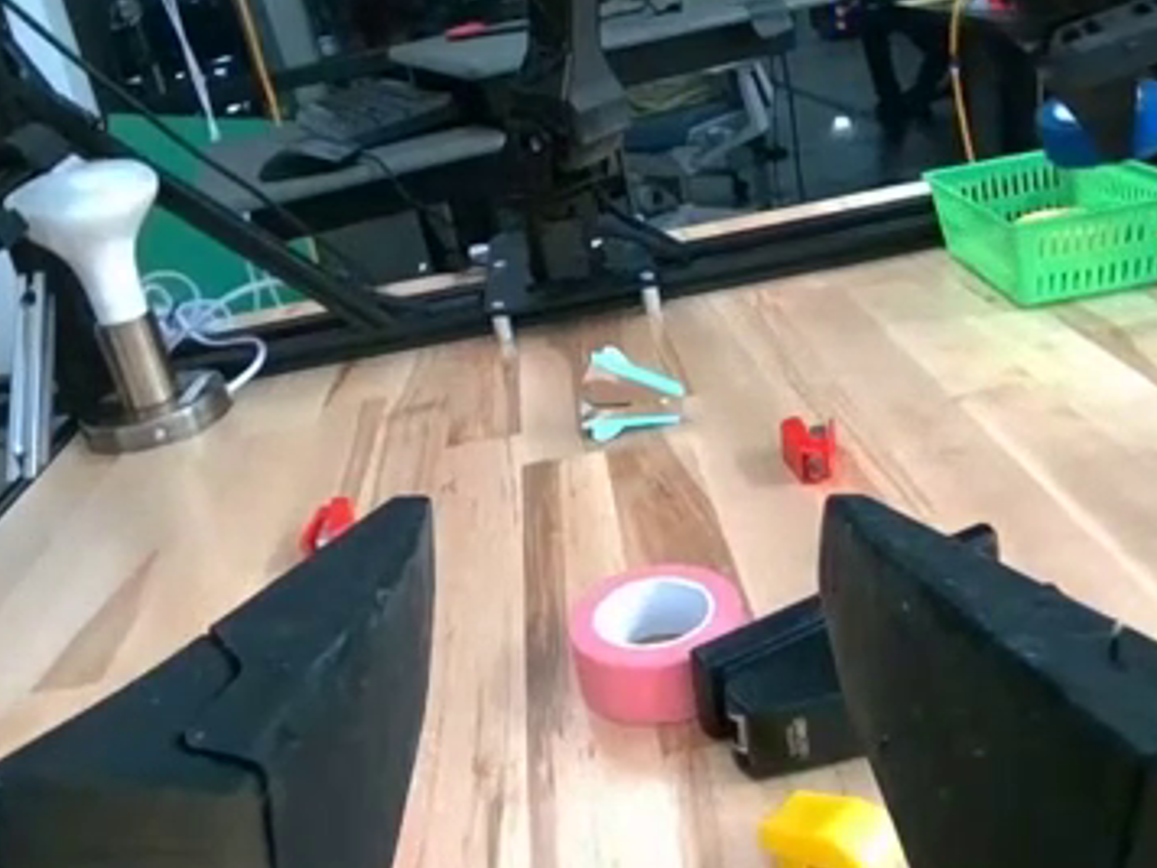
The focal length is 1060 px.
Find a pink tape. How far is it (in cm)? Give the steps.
Position in the image: (654, 645)
Endpoints: (601, 716), (686, 566)
Span in pixels = √((686 - 601)² + (716 - 566)²) = 172 px
Real span ≈ 6.2 cm
Depth = focal length × real span / span in pixels = 1060 × 6.2 / 172 = 38.2 cm
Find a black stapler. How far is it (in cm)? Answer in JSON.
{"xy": [781, 690], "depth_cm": 31.5}
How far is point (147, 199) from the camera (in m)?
0.677
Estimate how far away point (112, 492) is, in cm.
62.8
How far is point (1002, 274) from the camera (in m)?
0.645
